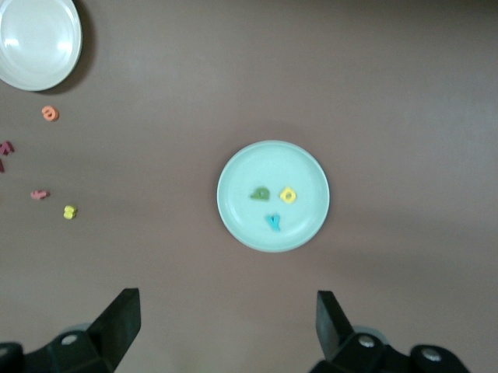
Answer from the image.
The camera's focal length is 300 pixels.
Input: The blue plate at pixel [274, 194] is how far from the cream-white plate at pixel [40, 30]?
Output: It comes to 51.3 cm.
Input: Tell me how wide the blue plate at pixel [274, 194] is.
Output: It measures about 19.7 cm.
